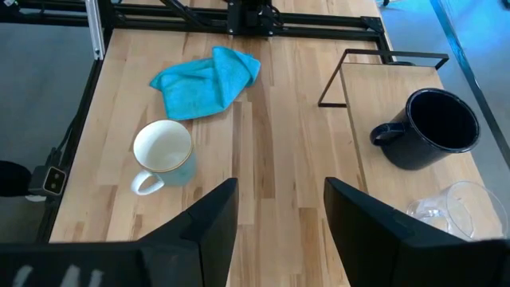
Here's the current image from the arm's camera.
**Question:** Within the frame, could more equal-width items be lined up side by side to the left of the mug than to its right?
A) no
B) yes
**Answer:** B

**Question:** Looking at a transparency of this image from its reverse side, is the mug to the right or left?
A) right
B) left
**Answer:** B

